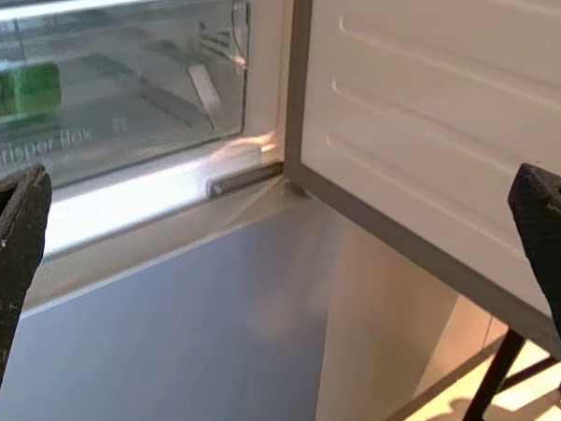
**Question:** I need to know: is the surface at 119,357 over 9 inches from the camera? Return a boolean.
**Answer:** true

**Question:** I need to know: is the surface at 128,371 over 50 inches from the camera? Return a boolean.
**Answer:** false

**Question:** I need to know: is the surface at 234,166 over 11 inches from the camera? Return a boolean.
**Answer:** true

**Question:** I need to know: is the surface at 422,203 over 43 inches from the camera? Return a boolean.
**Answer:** false

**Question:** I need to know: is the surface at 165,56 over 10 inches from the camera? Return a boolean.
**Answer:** true

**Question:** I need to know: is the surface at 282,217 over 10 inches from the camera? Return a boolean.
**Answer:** true

